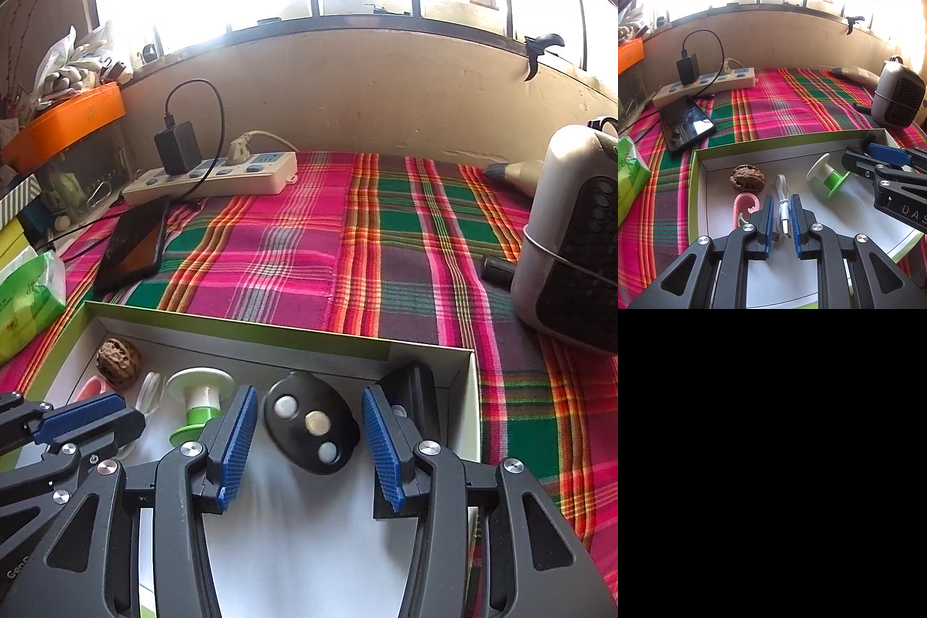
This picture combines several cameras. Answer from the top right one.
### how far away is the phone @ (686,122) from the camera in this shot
Its depth is about 20 cm.

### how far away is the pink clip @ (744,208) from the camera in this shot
Its depth is about 12 cm.

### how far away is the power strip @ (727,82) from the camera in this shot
Its depth is about 27 cm.

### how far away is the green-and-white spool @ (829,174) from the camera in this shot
Its depth is about 13 cm.

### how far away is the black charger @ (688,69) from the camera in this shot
Its depth is about 24 cm.

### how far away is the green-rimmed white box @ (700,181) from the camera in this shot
Its depth is about 13 cm.

